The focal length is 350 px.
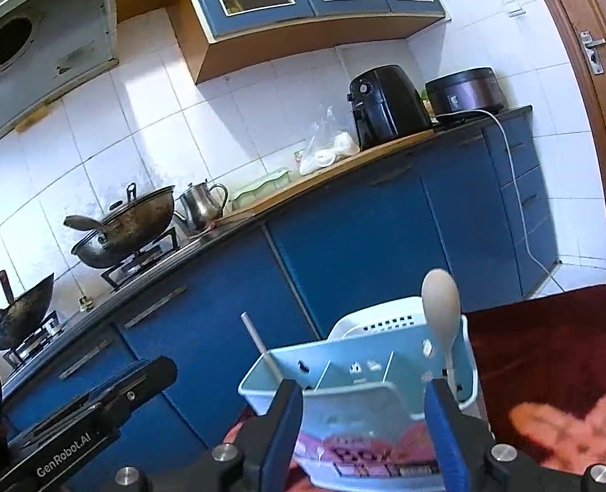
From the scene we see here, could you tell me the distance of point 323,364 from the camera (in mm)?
297

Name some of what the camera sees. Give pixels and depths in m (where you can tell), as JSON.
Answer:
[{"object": "thin white stick", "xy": [263, 352]}, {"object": "light blue utensil caddy", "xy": [361, 417], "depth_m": 0.217}, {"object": "white spoon", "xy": [442, 310], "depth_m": 0.224}, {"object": "white perforated basket", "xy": [383, 327]}]

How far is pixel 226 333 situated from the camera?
71.2 cm

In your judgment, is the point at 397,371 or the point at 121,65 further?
the point at 121,65

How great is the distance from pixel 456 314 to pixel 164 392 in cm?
64.9

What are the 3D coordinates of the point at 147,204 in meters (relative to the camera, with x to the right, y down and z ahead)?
(-0.381, -0.112, 0.775)

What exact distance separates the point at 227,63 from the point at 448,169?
33.21 inches

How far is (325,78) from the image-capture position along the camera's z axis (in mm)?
1358

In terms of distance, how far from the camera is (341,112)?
3.923 ft

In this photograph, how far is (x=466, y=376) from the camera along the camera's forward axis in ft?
0.714

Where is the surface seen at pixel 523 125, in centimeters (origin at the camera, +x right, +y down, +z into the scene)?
(88.7, -55.4, 117.2)

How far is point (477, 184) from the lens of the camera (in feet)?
3.401

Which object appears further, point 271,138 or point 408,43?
point 408,43

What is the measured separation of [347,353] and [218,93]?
1.184m

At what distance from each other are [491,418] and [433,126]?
116.0 cm

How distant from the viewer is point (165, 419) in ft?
2.124

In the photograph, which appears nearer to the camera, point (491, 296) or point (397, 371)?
point (397, 371)

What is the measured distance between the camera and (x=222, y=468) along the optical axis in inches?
2.62
